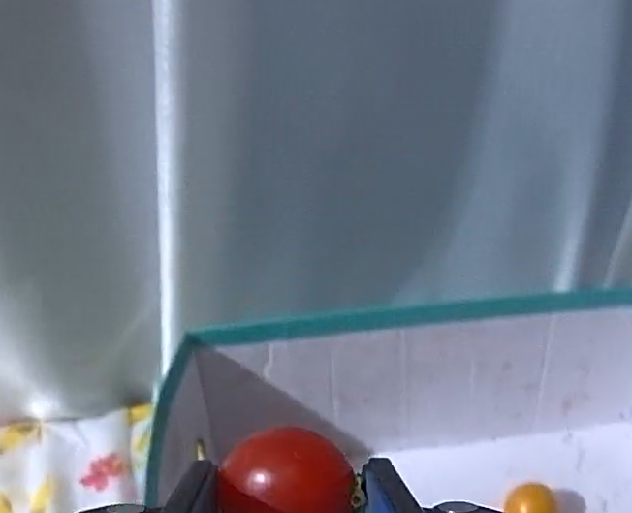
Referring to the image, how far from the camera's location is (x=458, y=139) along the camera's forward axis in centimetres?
45.7

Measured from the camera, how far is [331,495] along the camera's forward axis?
135 mm

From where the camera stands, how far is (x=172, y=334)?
0.448 metres

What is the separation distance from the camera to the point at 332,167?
1.430 feet

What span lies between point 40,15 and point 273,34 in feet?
0.406

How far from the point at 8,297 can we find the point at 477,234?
0.313m

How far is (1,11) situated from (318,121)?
0.615 ft

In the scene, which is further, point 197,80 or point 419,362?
point 419,362

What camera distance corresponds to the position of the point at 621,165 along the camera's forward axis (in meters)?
0.493

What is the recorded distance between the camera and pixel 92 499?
414mm

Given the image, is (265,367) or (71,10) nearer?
(71,10)

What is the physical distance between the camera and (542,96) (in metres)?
0.449

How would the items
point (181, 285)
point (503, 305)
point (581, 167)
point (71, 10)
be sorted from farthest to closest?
point (581, 167), point (181, 285), point (503, 305), point (71, 10)

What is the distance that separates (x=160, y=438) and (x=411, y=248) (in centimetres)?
23.6

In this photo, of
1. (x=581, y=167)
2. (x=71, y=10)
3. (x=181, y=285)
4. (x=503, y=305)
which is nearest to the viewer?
(x=71, y=10)

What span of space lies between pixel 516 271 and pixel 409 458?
0.171 metres

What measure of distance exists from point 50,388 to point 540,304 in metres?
0.314

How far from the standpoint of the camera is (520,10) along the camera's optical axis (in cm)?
41.6

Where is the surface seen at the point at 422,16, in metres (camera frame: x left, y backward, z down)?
(-0.062, -0.404, -0.139)

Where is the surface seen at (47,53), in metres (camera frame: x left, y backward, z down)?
(0.140, -0.355, -0.108)

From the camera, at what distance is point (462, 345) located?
40.2 cm

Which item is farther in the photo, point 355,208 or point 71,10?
point 355,208

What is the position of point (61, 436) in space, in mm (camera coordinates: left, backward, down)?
(173, -463, 122)
